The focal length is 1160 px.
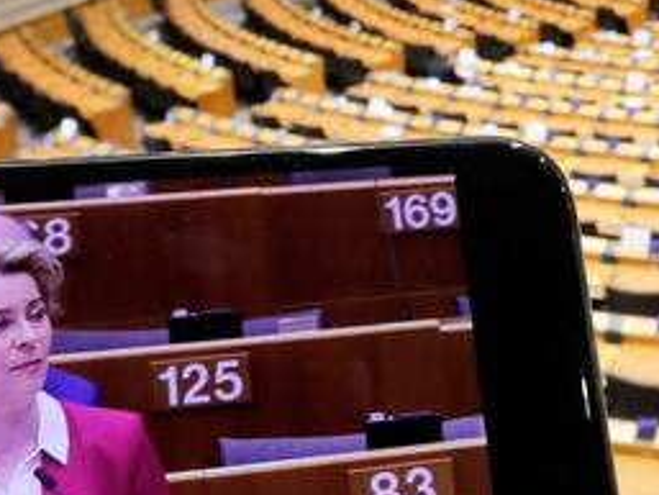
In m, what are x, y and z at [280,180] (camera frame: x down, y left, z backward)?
(-0.09, 0.06, -1.55)

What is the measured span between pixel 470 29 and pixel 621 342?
40.5ft

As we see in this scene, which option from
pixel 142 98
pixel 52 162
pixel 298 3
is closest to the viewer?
pixel 52 162

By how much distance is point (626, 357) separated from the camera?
7.16 metres

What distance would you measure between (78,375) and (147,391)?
0.27ft

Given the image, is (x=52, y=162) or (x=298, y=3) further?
(x=298, y=3)

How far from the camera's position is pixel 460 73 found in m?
15.7

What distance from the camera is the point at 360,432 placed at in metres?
1.53

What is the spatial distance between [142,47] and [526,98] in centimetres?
679

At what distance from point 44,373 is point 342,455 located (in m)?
0.37

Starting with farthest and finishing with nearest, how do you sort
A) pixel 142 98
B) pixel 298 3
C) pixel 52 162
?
pixel 298 3, pixel 142 98, pixel 52 162

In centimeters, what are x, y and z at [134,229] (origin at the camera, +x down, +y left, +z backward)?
(-2, 24, -157)

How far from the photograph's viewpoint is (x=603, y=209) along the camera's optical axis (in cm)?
977

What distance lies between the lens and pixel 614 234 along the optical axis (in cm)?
937

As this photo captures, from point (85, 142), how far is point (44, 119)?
2.23m

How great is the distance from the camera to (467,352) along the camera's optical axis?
1.41 meters

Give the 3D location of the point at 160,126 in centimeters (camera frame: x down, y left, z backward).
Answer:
(-134, 179, -1347)

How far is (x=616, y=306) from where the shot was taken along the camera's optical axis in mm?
8173

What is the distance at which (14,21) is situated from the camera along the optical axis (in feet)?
64.0

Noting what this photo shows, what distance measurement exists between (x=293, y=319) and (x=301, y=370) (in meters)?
0.07

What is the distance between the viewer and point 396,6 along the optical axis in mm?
22538
